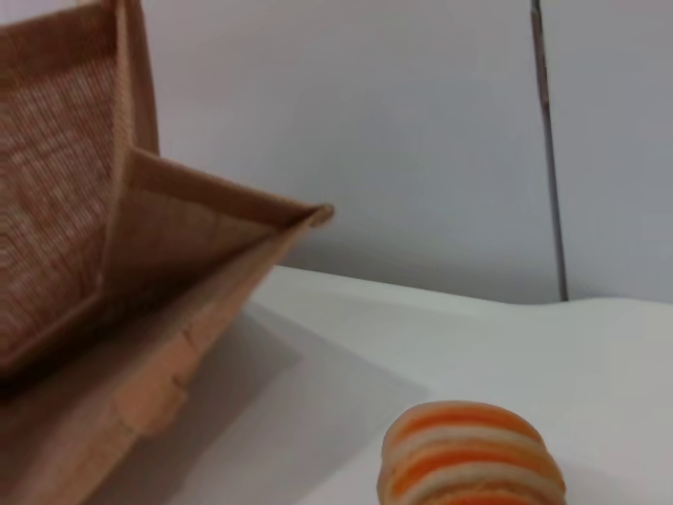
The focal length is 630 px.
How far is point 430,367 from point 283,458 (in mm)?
86

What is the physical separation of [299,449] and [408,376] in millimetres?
66

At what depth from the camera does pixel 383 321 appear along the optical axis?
0.366m

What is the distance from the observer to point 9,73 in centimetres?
25.3

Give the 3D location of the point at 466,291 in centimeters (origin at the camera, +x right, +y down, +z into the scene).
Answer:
(8.1, 2.5, 42.2)

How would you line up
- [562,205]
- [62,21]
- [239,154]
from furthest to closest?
1. [239,154]
2. [562,205]
3. [62,21]

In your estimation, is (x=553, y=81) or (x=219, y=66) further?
(x=219, y=66)

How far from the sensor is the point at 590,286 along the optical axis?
358mm

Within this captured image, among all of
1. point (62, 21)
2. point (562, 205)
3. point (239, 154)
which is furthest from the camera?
point (239, 154)

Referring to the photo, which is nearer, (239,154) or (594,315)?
(594,315)

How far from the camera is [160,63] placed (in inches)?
20.32

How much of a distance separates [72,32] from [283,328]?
197 millimetres

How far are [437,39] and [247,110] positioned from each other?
177 millimetres

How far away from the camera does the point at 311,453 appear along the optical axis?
0.282m

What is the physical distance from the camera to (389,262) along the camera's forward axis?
0.454m

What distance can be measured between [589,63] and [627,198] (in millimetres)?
70

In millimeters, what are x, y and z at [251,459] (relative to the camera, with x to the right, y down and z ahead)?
(-41, 92, 287)

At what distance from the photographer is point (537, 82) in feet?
1.071

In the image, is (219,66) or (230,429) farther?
(219,66)

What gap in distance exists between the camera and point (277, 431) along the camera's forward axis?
0.299 m

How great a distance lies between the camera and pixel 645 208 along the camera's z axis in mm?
323

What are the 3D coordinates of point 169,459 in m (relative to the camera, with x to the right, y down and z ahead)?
(-0.081, 0.096, 0.299)

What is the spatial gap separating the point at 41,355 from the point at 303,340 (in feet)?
0.468
